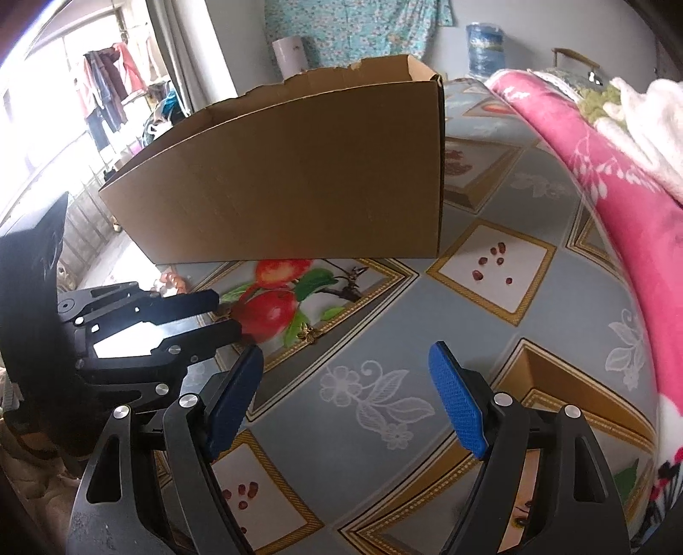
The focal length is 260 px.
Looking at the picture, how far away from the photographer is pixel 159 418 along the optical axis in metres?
0.065

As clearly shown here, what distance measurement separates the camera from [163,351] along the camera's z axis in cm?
11.3

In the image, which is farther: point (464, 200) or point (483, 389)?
point (464, 200)

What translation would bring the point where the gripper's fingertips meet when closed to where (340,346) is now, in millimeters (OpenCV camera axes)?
(-6, 0, 13)

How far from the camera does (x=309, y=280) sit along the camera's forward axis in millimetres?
177

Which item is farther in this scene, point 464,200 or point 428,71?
point 464,200

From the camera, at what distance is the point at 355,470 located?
3.88 inches

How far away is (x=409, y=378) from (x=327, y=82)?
31.9cm

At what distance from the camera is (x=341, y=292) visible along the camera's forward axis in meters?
0.166

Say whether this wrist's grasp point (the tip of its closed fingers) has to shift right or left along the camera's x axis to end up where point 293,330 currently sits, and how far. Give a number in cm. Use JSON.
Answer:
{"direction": "left", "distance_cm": 3.5}

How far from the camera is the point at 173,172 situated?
0.131 m

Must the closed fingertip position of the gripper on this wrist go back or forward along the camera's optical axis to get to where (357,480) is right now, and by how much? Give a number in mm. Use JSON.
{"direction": "back", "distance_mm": 34}

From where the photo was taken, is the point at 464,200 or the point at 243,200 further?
the point at 464,200

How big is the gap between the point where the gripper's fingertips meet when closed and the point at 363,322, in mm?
24

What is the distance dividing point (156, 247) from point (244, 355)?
0.196 m

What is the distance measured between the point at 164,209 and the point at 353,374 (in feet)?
0.596

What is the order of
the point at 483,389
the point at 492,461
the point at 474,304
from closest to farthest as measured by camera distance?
the point at 492,461
the point at 483,389
the point at 474,304

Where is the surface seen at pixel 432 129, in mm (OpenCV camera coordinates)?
(37, -67, 98)

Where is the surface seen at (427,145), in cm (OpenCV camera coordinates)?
(3.6, -6.2, 10.5)

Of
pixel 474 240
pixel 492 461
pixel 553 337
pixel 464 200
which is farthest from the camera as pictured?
pixel 464 200

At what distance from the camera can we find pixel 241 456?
109mm

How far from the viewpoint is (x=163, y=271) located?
9.09 inches

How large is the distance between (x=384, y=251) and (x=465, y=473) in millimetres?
137

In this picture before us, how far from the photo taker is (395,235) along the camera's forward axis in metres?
0.156

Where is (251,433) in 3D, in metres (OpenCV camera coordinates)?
(-0.053, 0.082, 0.118)

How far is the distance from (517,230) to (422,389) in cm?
12.8

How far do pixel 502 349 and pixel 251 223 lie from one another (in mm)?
170
